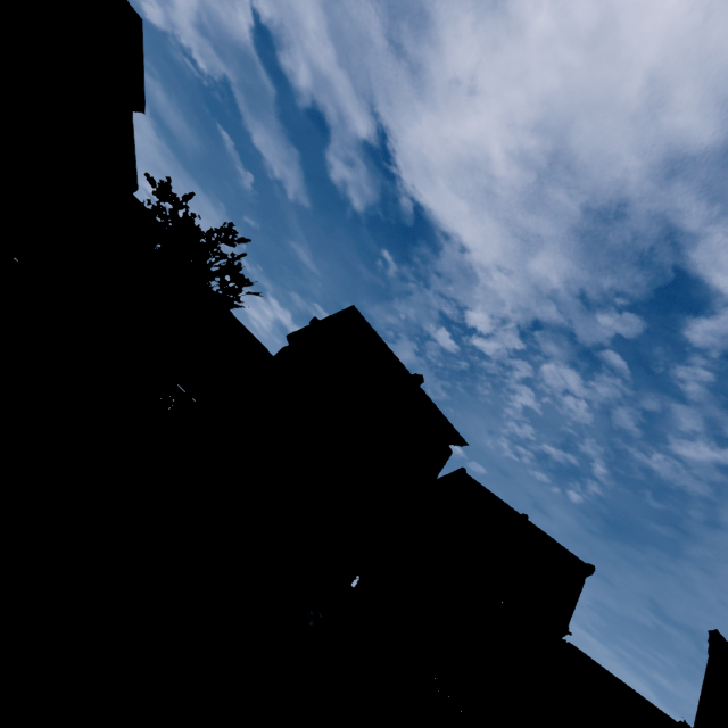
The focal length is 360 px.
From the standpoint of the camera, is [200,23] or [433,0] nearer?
[200,23]

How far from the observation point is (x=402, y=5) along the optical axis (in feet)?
256

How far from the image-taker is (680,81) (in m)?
79.3

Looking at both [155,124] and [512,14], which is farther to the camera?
[512,14]

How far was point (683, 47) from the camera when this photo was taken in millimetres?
77188

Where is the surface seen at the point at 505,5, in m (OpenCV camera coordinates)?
(30.47, -77.21, 78.31)

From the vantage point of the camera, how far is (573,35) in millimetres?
79688

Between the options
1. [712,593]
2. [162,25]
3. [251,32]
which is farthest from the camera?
[712,593]

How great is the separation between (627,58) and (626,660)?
430 feet

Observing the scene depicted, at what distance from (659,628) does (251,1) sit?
157177mm

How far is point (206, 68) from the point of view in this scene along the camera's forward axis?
7431 centimetres

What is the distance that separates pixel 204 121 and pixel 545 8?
77169 mm

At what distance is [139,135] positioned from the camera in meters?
73.2

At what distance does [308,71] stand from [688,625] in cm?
14631

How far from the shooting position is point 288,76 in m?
79.3

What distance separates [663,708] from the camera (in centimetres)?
7462

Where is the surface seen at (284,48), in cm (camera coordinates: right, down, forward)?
(-1676, -6694, 7719)

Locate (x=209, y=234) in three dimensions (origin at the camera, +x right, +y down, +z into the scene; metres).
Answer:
(-4.39, -3.67, 10.36)

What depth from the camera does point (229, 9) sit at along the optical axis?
237ft

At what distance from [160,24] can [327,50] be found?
3239 centimetres

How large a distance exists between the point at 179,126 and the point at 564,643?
99.1 meters

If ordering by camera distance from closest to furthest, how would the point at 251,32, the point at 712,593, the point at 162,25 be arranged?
the point at 162,25 → the point at 251,32 → the point at 712,593

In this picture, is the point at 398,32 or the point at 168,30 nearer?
the point at 168,30
